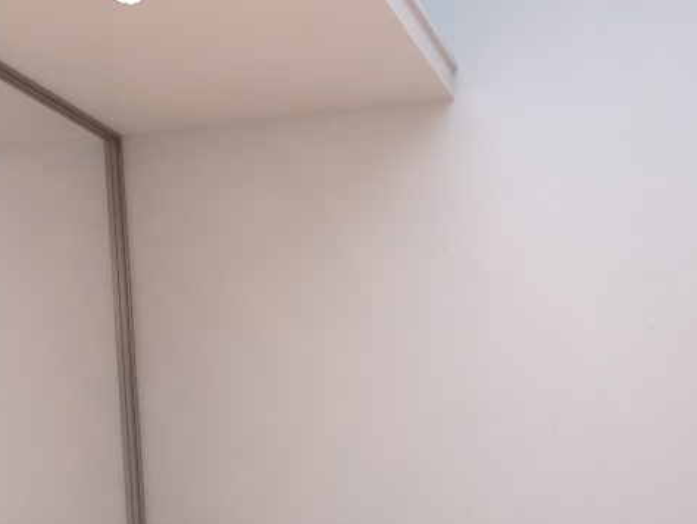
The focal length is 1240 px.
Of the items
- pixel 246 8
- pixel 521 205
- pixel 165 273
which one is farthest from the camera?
pixel 165 273

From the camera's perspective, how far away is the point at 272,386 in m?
4.39

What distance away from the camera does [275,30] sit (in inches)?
152

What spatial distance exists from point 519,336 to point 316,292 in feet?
2.27

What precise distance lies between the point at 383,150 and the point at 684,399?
4.36 feet

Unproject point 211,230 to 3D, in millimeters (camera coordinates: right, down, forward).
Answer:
(-436, -96, 4560)

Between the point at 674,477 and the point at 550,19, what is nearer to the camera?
the point at 674,477

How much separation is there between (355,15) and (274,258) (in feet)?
3.35

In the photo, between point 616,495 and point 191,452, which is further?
point 191,452

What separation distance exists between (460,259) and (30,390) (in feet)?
4.29

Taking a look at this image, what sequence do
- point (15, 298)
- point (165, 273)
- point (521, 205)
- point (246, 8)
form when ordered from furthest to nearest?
point (165, 273) → point (521, 205) → point (15, 298) → point (246, 8)

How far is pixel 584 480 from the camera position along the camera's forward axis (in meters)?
4.02

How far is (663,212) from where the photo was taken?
13.5 ft

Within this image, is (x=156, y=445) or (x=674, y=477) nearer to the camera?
(x=674, y=477)

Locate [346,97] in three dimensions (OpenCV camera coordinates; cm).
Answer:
(-1, -53, 439)

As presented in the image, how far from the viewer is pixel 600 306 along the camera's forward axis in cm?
412

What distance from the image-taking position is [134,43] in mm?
3959

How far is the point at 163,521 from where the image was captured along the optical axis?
4.40m

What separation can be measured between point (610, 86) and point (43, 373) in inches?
76.0

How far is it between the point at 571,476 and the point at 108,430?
4.74ft

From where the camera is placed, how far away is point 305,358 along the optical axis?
4.38m

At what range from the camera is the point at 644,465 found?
13.0ft

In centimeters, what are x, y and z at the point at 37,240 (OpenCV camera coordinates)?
(-85, -4, 412)
